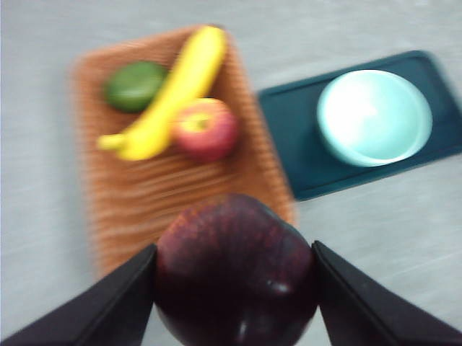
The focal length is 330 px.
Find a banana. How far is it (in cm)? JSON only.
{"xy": [173, 90], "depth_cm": 38.0}
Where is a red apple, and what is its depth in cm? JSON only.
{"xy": [206, 128], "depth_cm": 34.9}
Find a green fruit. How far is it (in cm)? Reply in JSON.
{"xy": [133, 86], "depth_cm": 38.6}
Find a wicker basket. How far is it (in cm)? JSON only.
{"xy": [123, 210], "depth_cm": 36.6}
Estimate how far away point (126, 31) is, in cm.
48.8
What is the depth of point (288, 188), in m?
0.405
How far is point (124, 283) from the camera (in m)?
0.092
